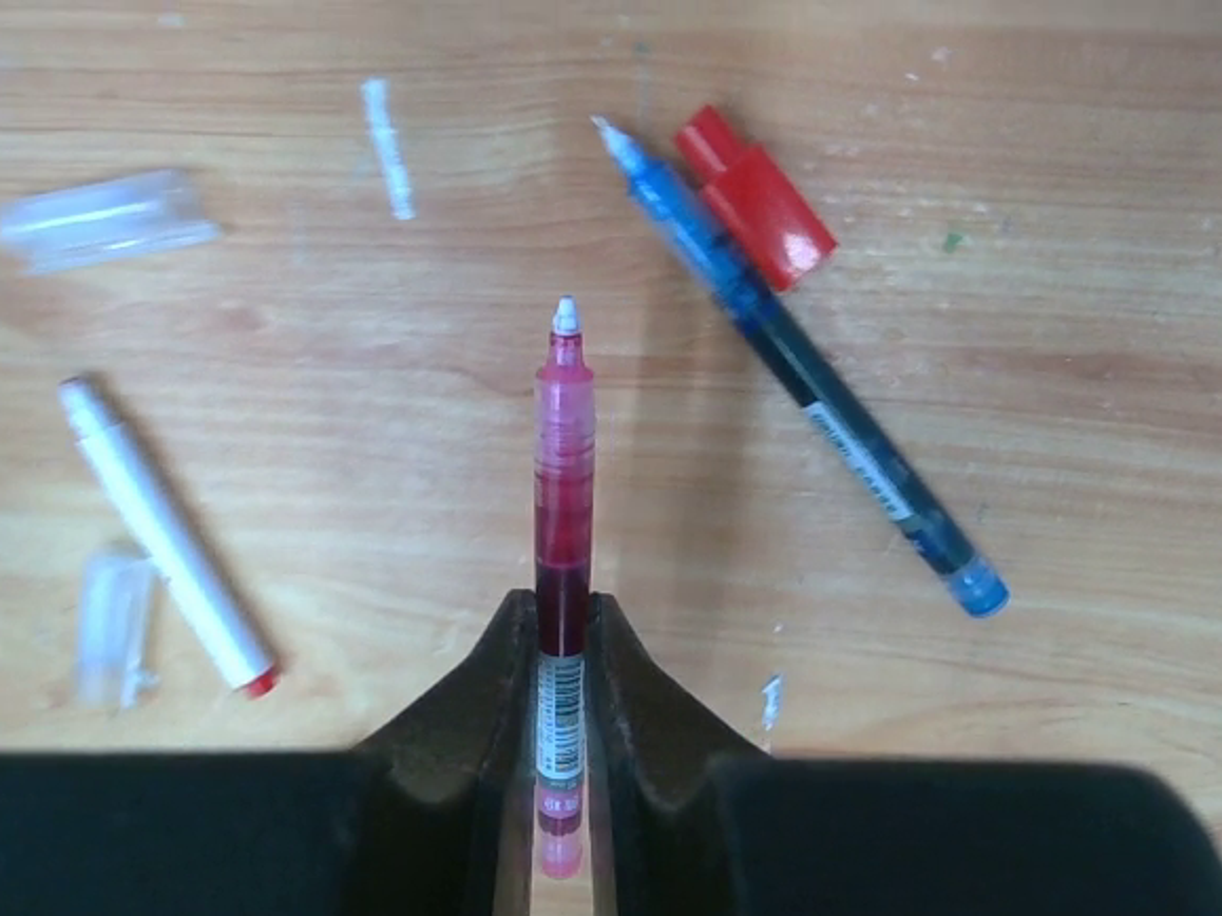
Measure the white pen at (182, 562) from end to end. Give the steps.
Actual span ≈ 8.3 cm
Endpoints: (66, 380), (265, 691)
Apparent span = √((265 − 66)² + (691 − 380)²) = 369 px
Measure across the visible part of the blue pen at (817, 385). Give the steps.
Actual span ≈ 12.2 cm
Endpoints: (603, 119), (997, 609)
Apparent span = √((997 − 603)² + (609 − 119)²) = 629 px
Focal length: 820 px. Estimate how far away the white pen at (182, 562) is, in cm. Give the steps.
Distance = focal length × actual span / apparent span = 820 × 8.3 / 369 = 18.4 cm
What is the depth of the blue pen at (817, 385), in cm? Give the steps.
Distance = focal length × actual span / apparent span = 820 × 12.2 / 629 = 15.9 cm
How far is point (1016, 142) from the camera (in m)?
0.144
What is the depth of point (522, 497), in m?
0.179
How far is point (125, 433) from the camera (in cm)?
18.3
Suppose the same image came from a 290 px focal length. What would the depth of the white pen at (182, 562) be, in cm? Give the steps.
Distance = focal length × actual span / apparent span = 290 × 8.3 / 369 = 6.5 cm
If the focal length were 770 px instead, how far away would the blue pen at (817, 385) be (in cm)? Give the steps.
Distance = focal length × actual span / apparent span = 770 × 12.2 / 629 = 14.9 cm
